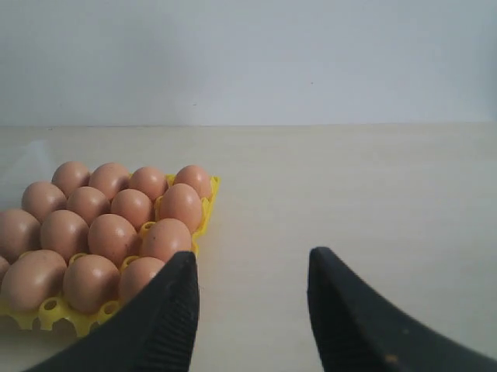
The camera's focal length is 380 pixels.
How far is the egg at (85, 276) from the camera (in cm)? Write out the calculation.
Real span ~ 4.1 cm
Endpoints: (74, 260), (105, 302)
Span in pixels = sqrt((105 - 74)**2 + (302 - 260)**2) = 52 px
Distance = focal length * real span / span in pixels = 380 * 4.1 / 52 = 30.0 cm
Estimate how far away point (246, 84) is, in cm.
66.9
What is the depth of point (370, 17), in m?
0.600
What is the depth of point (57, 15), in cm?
62.0
